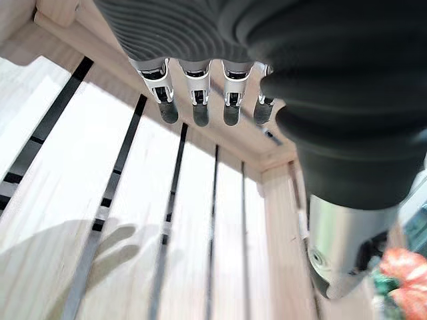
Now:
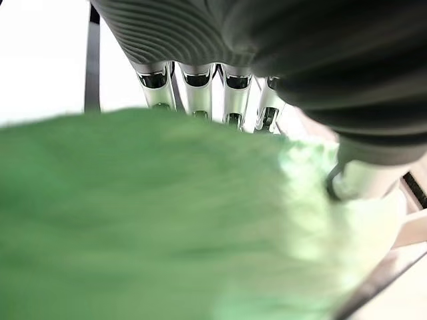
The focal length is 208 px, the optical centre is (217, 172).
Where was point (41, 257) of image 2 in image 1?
out of view
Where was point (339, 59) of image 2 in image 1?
on the gripper
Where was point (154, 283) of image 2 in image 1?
out of view
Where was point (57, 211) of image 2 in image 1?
out of view
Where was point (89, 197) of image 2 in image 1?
out of view
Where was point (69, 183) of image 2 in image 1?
out of view
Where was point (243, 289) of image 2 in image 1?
out of view
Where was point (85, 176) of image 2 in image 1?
out of view
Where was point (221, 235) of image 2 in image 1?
out of view
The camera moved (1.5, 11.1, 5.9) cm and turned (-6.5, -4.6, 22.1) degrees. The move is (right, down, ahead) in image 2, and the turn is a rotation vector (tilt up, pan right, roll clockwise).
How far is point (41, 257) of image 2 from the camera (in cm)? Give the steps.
Match in image 1: out of view, so can't triangulate
Depth ≈ 7.0 cm
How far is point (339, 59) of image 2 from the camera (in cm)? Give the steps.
Match in image 1: it moves with the camera, so can't triangulate
Depth ≈ 4.0 cm
